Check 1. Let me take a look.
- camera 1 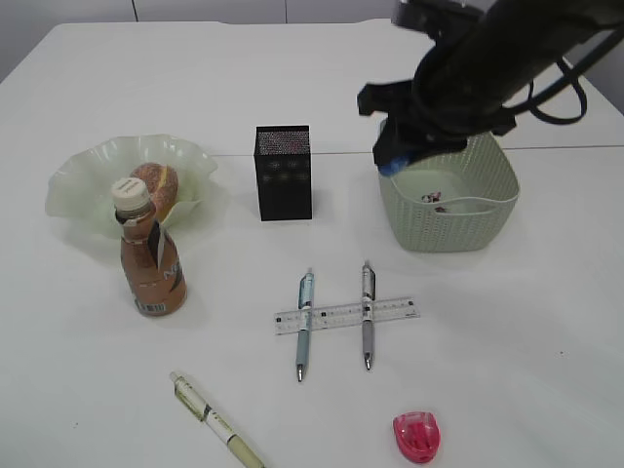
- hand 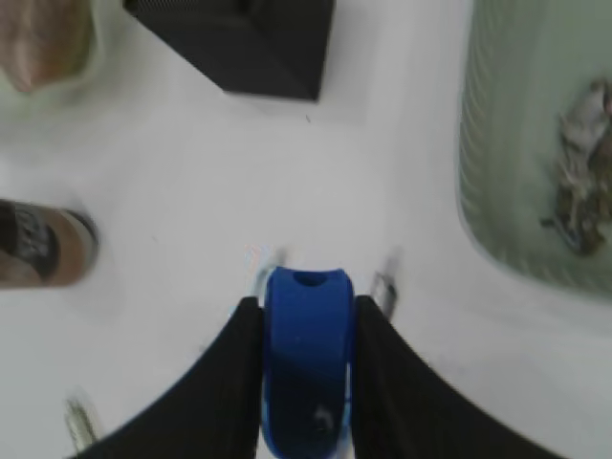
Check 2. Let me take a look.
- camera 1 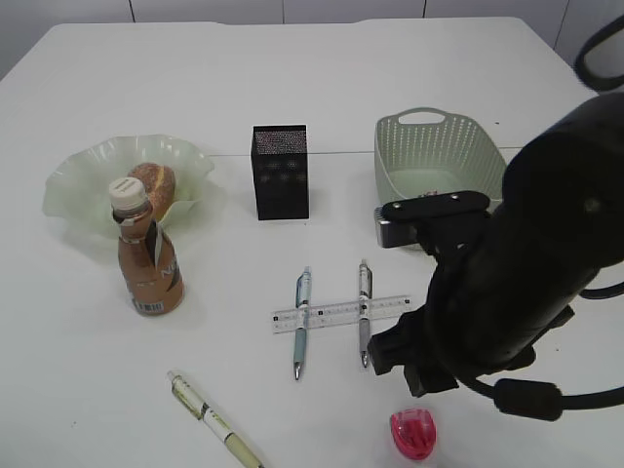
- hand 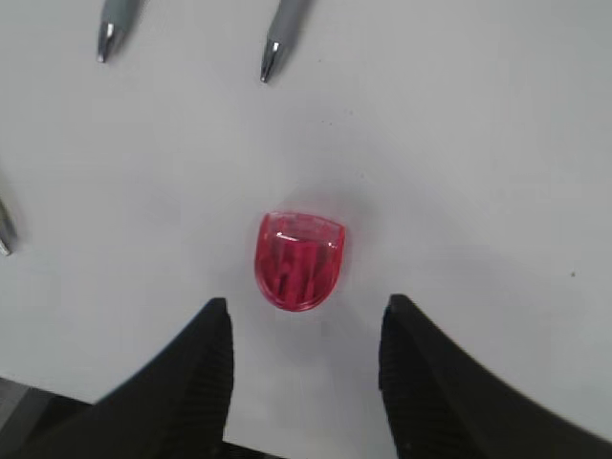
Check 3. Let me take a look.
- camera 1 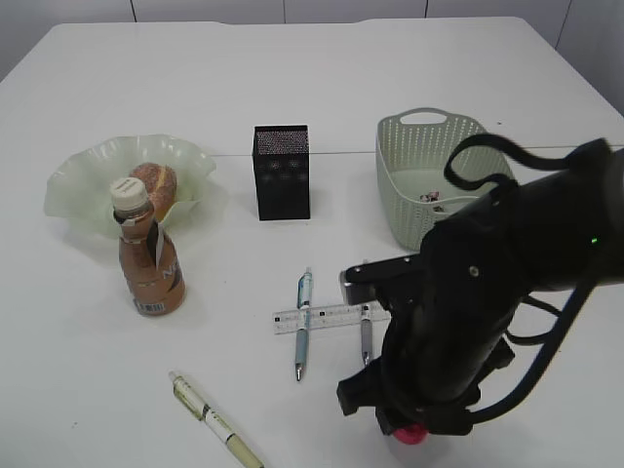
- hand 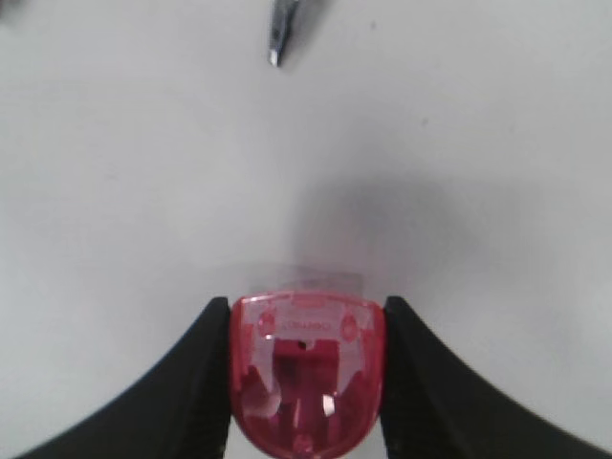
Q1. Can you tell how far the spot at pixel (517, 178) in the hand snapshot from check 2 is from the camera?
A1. 202 mm

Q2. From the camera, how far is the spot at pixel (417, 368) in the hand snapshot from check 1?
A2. 84 mm

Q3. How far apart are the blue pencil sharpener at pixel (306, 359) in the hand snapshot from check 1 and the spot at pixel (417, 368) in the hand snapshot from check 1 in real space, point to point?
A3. 25 mm

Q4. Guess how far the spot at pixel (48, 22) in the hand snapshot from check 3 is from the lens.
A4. 122 mm

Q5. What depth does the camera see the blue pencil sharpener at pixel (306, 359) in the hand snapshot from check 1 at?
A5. 99 mm

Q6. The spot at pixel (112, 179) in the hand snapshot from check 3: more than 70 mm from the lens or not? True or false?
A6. True

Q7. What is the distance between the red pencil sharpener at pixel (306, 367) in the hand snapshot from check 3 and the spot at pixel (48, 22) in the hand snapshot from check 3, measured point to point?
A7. 108 mm

